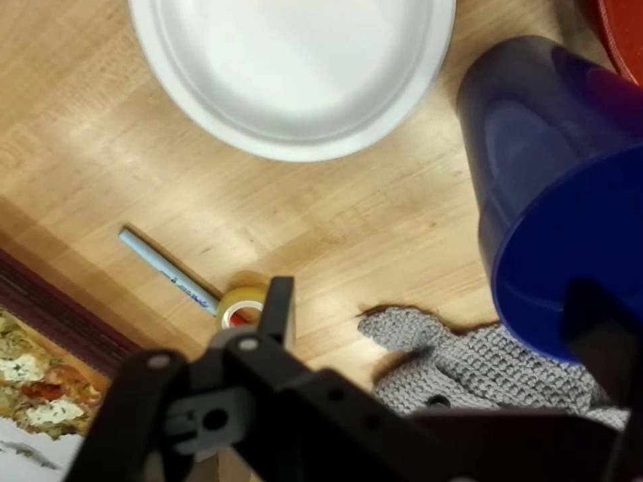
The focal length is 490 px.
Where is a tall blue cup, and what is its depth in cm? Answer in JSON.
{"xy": [621, 179], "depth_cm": 18.7}
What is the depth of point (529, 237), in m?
0.195
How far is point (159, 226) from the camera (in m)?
0.334
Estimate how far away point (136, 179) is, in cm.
31.3
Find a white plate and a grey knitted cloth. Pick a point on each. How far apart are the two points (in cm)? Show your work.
White plate: at (299, 75), depth ≈ 26.0 cm
Grey knitted cloth: at (475, 370), depth ≈ 37.9 cm
Difference across the image ≈ 22.5 cm
Depth difference = 37.9 − 26.0 = 11.9 cm
Total distance = √(difference across the image² + depth difference²) = √(22.5² + 11.9²) = 25.5 cm
